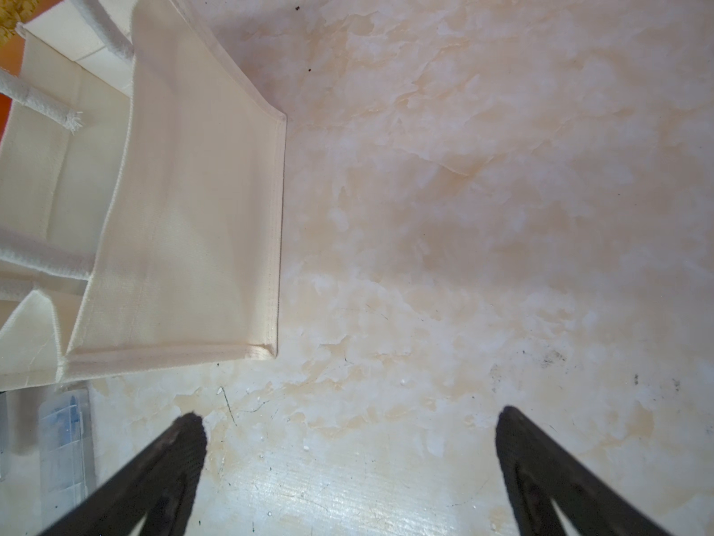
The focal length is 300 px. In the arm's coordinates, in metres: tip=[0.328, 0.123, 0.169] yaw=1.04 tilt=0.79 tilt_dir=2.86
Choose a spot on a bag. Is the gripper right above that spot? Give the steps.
Bag: at (124, 239)
Where the gripper would land: (401, 386)
Offset right in the image: about -0.133 m
Offset up in the image: about 0.078 m
Image right, in the arm's axes = (cos(yaw), sin(yaw)) = (cos(1.04), sin(1.04)) = (0.506, 0.862)
Image up, in the arm's axes = (-sin(yaw), cos(yaw)) = (-0.862, 0.506)
Move = offset right * image right + offset up * image up = -0.133 * (0.506, 0.862) + 0.078 * (-0.862, 0.506) = (-0.135, -0.075) m
New position = tip + move = (0.328, 0.123) + (-0.135, -0.075) = (0.193, 0.048) m
Length of the move = sqrt((-0.135)^2 + (-0.075)^2) = 0.154 m
Lined up (within 0.02 m)? 0.154 >= 0.02, so no
